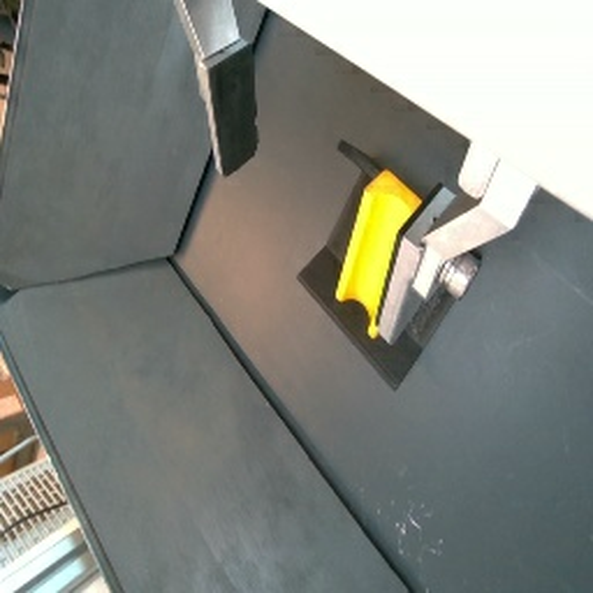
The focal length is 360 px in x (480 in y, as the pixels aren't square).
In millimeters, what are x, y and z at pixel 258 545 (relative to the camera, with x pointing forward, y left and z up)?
(359, 32, -187)

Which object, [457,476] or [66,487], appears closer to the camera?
[457,476]

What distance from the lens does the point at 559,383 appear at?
280 millimetres

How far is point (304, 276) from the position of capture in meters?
0.347

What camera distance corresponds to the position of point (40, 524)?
38.63 inches

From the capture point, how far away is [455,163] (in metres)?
0.305

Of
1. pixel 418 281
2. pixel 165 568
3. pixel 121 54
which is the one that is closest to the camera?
pixel 418 281

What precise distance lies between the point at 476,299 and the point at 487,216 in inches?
9.41

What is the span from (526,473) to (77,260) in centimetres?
52.2

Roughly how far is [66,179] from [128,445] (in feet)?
0.807

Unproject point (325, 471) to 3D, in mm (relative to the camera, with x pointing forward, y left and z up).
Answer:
(392, -39, -143)

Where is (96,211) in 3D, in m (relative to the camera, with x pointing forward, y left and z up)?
(0.443, 0.239, 0.078)

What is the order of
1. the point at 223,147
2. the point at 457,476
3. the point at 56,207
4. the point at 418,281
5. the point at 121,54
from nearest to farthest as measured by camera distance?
1. the point at 418,281
2. the point at 223,147
3. the point at 457,476
4. the point at 121,54
5. the point at 56,207

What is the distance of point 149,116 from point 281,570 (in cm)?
38.8

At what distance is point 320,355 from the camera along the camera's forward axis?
384mm

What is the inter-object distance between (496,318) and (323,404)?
0.178 metres

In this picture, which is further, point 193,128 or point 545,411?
point 193,128

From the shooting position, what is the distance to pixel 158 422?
1.326 ft

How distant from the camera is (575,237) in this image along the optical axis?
26.8cm

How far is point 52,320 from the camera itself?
452mm

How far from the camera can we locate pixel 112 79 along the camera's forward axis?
1.274ft

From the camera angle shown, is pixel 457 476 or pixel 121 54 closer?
pixel 457 476
